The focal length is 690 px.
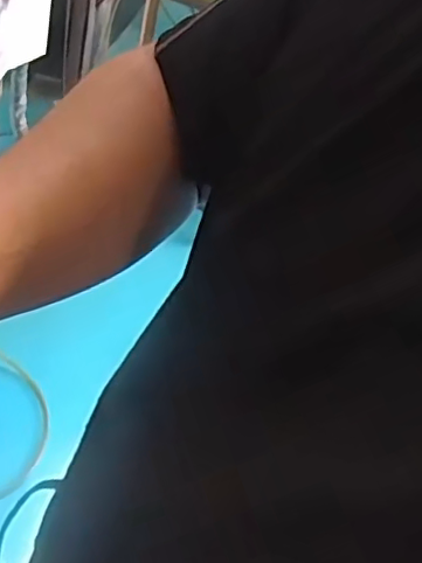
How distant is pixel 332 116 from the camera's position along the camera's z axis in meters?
0.236

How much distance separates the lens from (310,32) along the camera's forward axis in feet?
0.860

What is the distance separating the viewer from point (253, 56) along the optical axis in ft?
0.969

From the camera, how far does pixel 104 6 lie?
6.879 ft

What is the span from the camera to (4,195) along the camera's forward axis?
0.269m

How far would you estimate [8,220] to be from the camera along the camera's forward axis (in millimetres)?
257

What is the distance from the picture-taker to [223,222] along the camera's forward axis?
0.887ft

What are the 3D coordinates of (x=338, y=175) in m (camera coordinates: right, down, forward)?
(0.041, -0.035, 0.230)

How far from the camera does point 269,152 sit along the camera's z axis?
26.1 centimetres

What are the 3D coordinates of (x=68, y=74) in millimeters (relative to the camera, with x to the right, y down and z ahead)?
(-417, -610, 1941)

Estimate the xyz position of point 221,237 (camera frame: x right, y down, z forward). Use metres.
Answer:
(0.004, -0.017, 0.270)

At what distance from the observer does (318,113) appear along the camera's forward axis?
9.49 inches
